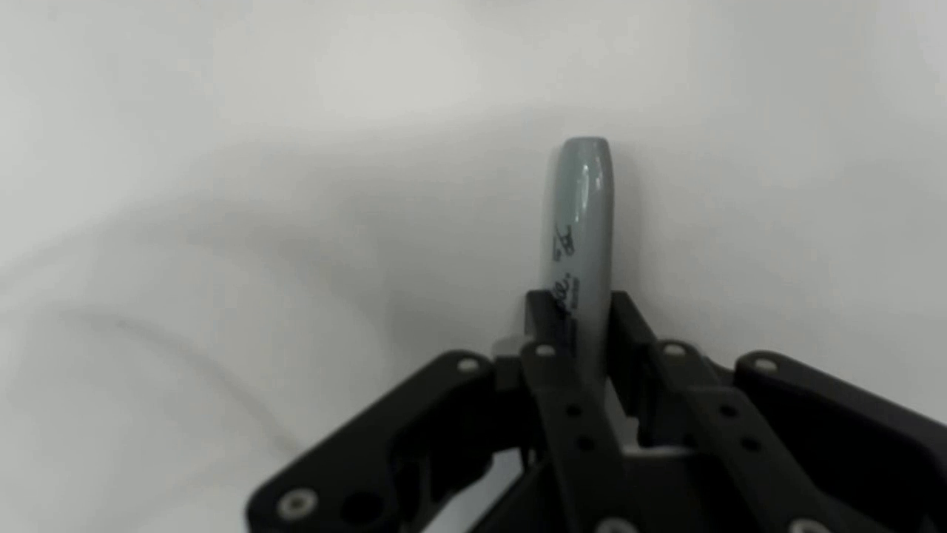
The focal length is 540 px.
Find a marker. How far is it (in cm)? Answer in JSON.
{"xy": [583, 209], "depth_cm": 15.4}
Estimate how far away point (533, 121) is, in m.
0.163
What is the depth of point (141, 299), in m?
0.166
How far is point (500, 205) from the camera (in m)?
0.168
